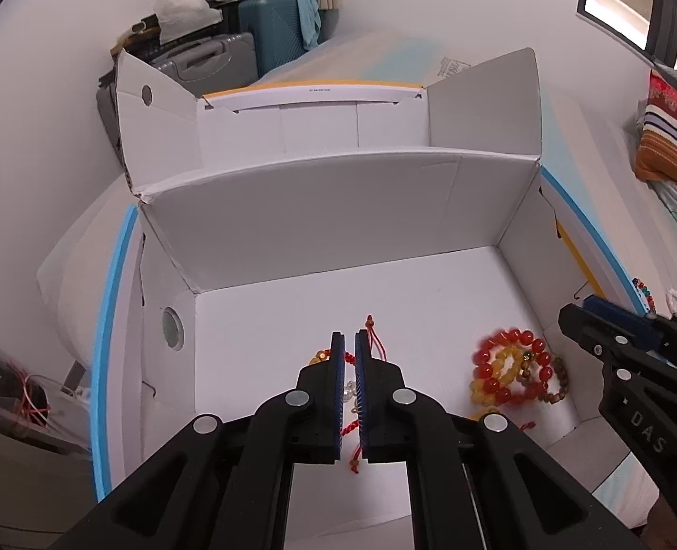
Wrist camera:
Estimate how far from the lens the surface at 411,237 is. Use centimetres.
25.9 centimetres

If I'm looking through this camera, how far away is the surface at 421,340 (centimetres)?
23.6 centimetres

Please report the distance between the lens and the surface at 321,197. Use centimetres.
20.4 centimetres

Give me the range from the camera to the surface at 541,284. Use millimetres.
236 millimetres

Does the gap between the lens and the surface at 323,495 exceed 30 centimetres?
No

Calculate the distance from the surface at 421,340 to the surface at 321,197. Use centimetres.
14.1 centimetres

